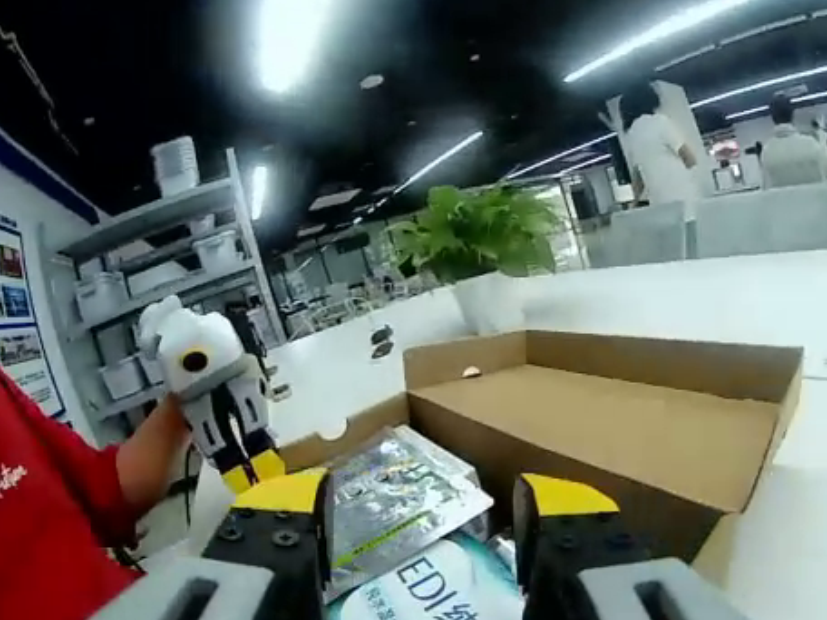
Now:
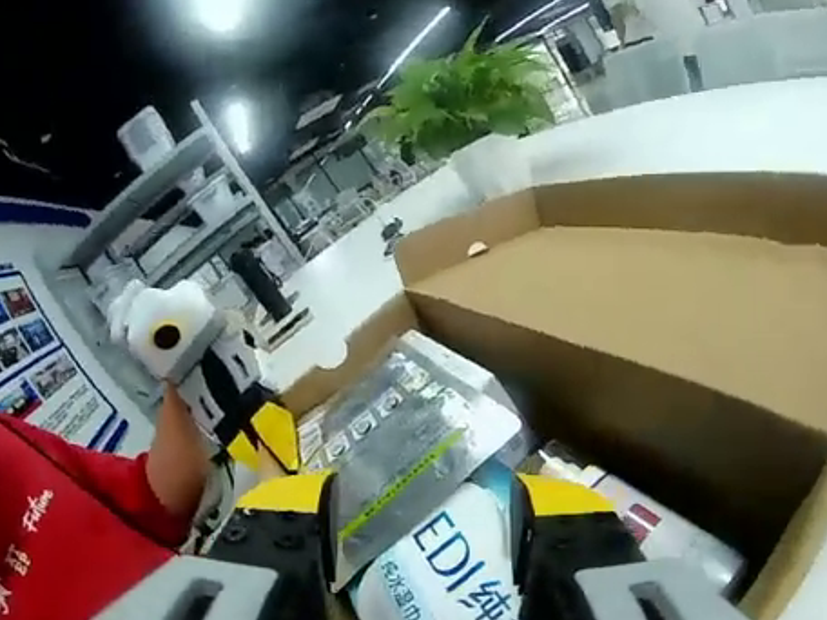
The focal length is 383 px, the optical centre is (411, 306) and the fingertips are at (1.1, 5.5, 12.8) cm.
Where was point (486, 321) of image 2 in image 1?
[471, 425]
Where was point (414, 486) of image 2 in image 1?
[399, 537]
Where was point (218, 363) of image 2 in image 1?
[229, 399]
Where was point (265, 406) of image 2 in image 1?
[266, 452]
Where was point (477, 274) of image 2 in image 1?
[467, 389]
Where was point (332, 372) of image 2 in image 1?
[330, 443]
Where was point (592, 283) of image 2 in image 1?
[560, 413]
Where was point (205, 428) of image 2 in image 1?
[203, 450]
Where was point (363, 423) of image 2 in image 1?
[354, 488]
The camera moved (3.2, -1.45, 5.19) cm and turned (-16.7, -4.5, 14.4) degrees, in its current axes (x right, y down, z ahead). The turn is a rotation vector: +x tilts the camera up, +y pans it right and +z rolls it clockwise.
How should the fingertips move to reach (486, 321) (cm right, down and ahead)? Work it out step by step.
Same point in image 1: (471, 425)
Lens distortion: too large to triangulate
Estimated depth ≈ 19.6 cm
Right of the camera = (x − centre x) × depth / focal length = (486 − 411) × 19.6 / 383 = 3.8 cm
Down from the camera = (y − centre y) × depth / focal length = (321 − 306) × 19.6 / 383 = 0.8 cm
From the fingertips = (right, down, depth) − fingertips = (3.8, 0.8, 19.6) − (1.1, 5.5, 12.8) = (2.7, -4.7, 6.8) cm
Would the fingertips close on that exact spot? no
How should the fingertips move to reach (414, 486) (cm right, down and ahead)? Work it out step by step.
Same point in image 1: (399, 537)
Lens distortion: too large to triangulate
Estimated depth ≈ 15.4 cm
Right of the camera ≈ 0.1 cm
Down from the camera ≈ 7.9 cm
From the fingertips = (right, down, depth) − fingertips = (0.1, 7.9, 15.4) − (1.1, 5.5, 12.8) = (-1.0, 2.4, 2.6) cm
Would the fingertips close on that exact spot? no
